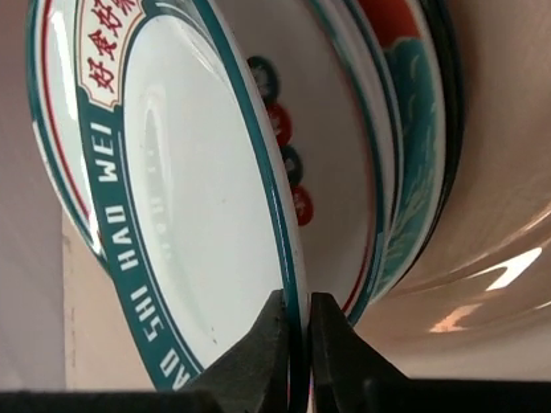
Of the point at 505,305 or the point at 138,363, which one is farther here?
the point at 138,363

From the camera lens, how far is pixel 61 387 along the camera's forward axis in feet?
1.876

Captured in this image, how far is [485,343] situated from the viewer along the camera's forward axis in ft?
0.826

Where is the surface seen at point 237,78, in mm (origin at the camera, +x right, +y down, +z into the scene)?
(-8, -28, 117)

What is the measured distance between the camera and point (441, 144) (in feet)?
0.626

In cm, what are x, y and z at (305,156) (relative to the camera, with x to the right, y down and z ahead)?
(1.0, -1.6, 16.6)

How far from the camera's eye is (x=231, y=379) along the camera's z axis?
87mm

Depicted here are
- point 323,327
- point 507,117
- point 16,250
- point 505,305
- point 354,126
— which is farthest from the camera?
point 16,250

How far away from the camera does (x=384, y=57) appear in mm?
180

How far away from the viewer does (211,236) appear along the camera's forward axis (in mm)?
199

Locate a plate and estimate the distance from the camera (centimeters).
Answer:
[192, 172], 19.6 centimeters

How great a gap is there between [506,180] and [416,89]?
69 mm

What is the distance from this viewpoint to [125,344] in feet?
1.515

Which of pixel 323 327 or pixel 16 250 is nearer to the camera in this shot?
pixel 323 327

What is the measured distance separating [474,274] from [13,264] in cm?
37.1

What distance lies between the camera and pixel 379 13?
0.179m

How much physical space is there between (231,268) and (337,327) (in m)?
0.083

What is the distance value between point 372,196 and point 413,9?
6.5cm
